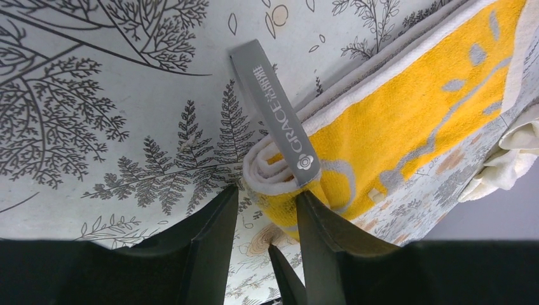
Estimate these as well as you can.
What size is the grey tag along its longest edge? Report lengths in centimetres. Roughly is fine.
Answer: Around 6 centimetres, longest side.
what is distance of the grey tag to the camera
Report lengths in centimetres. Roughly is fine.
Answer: Approximately 11 centimetres.
